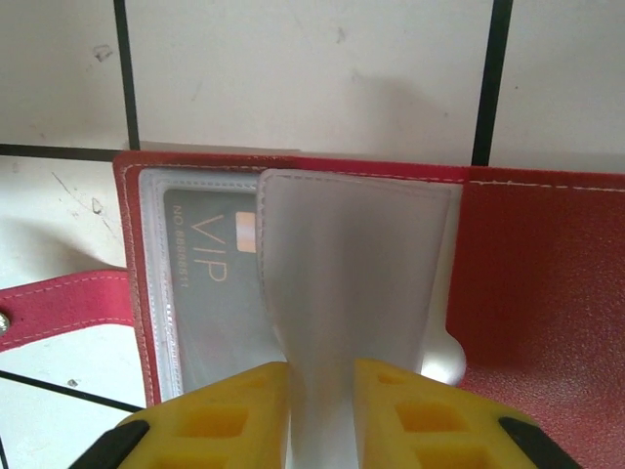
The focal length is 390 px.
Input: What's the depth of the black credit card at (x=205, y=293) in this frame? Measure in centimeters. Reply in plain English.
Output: From the lens, the black credit card at (x=205, y=293) is about 11.2 cm away.
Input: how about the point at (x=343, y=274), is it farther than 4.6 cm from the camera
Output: yep
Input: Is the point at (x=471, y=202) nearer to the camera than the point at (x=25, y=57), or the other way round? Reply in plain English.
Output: In the depth comparison of the point at (x=25, y=57) and the point at (x=471, y=202), the closer one is the point at (x=471, y=202).
